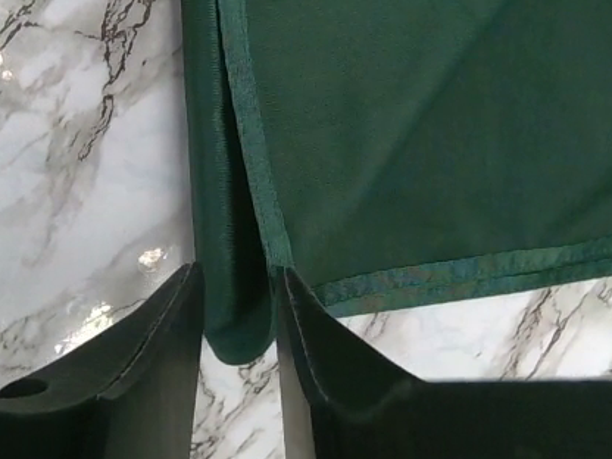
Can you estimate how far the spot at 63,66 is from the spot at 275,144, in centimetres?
around 6.7 cm
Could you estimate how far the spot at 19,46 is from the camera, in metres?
around 0.150 m
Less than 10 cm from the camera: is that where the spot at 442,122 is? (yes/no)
no
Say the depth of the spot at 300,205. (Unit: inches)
around 7.5 in
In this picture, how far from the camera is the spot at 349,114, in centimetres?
around 18.9 cm
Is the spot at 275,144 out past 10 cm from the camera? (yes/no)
yes
